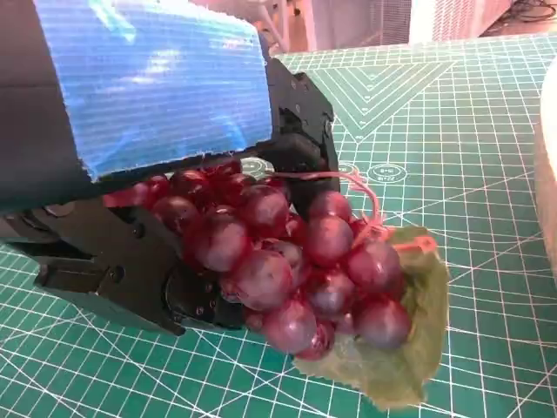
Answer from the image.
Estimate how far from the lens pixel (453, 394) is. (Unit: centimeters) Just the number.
10.7
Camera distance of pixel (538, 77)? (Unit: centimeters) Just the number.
23.4
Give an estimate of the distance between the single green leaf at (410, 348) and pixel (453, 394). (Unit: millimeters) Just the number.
19
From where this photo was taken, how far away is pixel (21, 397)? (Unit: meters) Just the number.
0.131
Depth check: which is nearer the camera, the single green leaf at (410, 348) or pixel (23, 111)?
pixel (23, 111)
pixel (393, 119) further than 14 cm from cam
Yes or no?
yes
